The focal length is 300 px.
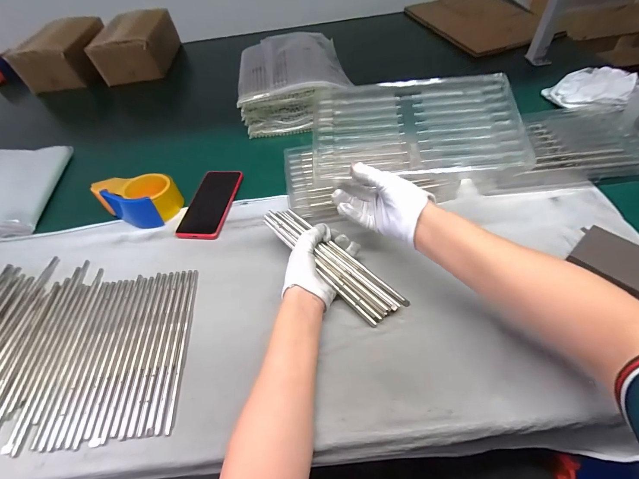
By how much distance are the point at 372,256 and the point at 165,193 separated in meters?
0.366

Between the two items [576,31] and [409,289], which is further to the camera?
[576,31]

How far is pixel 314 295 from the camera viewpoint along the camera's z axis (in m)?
0.366

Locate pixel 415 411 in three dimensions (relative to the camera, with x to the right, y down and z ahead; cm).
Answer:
(10.4, 18.7, 32.7)

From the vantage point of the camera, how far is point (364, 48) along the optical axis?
1.048 m

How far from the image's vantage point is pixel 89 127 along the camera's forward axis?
38.08 inches

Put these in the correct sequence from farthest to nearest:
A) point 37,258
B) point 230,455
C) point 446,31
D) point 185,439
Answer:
point 446,31, point 37,258, point 185,439, point 230,455

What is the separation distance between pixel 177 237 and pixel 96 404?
254 millimetres

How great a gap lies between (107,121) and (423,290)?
3.539ft

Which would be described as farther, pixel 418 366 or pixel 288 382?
pixel 418 366

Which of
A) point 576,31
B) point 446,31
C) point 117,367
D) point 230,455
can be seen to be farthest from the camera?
point 576,31

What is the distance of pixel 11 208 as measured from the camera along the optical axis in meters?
0.537

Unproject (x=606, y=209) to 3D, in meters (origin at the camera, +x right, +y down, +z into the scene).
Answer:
(0.433, -0.045, 0.454)

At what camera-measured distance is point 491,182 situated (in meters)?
0.502

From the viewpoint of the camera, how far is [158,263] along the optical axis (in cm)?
48.5

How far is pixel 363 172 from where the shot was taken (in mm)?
378

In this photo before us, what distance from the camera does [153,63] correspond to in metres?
0.823

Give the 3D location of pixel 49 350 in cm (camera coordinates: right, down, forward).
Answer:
(-36.2, 14.9, 40.5)

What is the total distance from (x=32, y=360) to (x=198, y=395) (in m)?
0.236

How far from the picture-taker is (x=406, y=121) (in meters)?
0.447

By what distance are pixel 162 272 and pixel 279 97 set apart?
39.0 cm

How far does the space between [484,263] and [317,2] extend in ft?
7.555

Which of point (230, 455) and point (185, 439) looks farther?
point (185, 439)
